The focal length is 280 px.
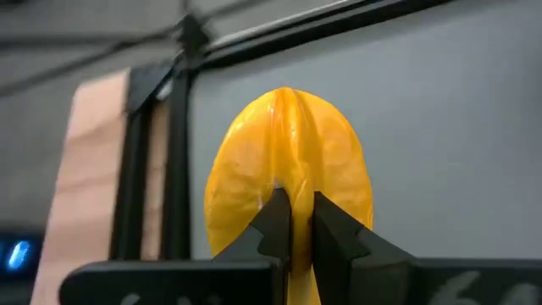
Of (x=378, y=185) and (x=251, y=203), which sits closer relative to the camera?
(x=251, y=203)

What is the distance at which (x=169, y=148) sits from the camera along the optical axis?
0.276 meters

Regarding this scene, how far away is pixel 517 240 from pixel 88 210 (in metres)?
0.376

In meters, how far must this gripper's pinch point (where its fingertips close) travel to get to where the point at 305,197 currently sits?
0.017

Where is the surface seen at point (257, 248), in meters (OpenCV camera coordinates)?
(-0.004, 0.021, 0.062)

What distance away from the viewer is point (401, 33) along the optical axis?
240 mm

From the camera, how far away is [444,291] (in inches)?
1.41

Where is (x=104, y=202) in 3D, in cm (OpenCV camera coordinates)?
(-17.9, 5.1, 28.8)

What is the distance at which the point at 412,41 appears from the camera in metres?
0.234

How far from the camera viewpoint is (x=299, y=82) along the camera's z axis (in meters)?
0.259

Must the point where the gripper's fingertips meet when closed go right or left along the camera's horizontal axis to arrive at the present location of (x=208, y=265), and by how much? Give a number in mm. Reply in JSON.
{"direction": "left", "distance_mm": 18}

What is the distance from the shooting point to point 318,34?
0.262 m

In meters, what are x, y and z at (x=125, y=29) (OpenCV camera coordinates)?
(-0.972, -0.828, 1.789)

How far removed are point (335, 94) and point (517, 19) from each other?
0.148m

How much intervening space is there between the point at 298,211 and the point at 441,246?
0.149 meters

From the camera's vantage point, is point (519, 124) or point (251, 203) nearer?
point (251, 203)

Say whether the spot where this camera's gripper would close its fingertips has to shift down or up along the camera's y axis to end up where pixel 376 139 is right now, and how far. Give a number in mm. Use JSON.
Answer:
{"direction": "up", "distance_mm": 32}

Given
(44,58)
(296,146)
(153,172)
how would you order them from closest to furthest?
(296,146), (153,172), (44,58)

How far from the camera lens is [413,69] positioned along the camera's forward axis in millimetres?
227

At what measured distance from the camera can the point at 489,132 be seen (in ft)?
0.640

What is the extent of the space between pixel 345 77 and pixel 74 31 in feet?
8.056

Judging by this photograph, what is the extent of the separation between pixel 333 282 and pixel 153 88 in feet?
0.965

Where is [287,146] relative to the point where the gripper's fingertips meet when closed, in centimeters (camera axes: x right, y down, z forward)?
(-0.5, -2.2, -0.7)

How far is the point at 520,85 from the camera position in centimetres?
19.7

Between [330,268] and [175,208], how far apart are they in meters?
0.215

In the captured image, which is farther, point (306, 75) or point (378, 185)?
point (306, 75)

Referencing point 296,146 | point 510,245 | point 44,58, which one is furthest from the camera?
point 44,58
